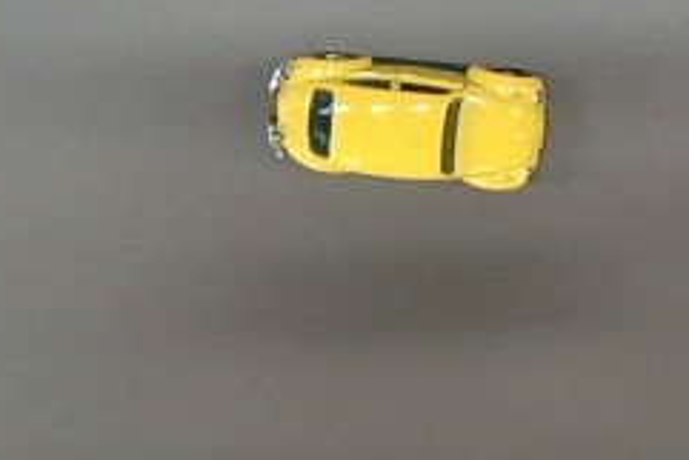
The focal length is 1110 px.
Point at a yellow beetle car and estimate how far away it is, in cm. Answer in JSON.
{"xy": [350, 112], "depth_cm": 41.8}
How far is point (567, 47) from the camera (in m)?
0.445
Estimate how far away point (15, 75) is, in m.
0.451
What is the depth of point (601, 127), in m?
0.452
